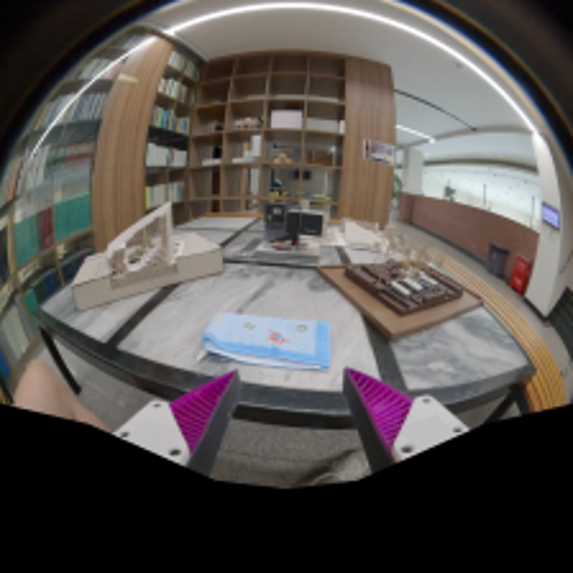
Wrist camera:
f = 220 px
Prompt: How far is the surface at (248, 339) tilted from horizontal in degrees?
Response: 4°

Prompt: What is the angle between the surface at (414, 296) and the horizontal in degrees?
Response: 13°

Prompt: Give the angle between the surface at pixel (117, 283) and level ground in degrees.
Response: 90°

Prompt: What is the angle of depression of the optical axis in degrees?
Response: 26°

